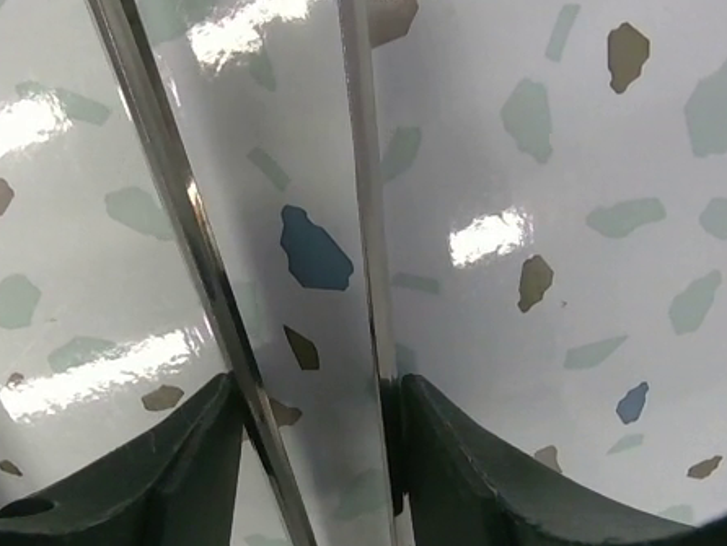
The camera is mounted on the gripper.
(1) Of point 137,466 and point 111,139, which is a longer way from the camera?
Solution: point 111,139
(2) i need the depth for point 467,488
(in centimetres)
Solution: 8.1
(3) Relative to the camera, is point 581,36 farther off than point 348,398?
Solution: no
(4) What's the camera depth reading for point 587,336? (in centimetres)
Solution: 15.0
(5) Please verify whether the lens is less than 33 centimetres from point 662,108.
Solution: yes
